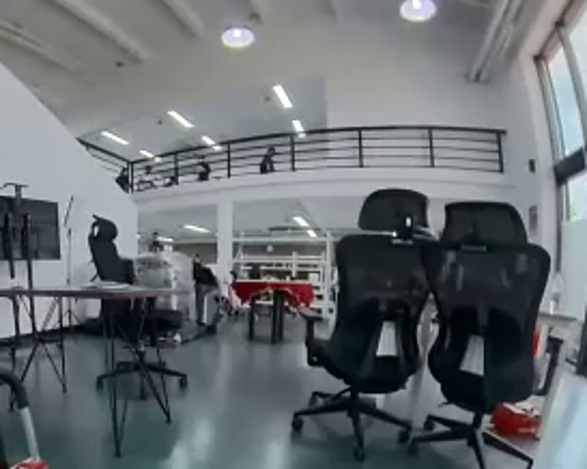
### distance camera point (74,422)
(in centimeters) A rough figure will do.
About 120 centimeters

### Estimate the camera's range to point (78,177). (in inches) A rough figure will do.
About 148 inches

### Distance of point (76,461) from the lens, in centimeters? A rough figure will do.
About 88 centimeters

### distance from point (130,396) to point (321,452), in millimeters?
About 1220 millimeters

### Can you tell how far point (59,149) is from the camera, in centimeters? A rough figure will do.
About 349 centimeters

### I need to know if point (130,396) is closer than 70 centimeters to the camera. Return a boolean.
False

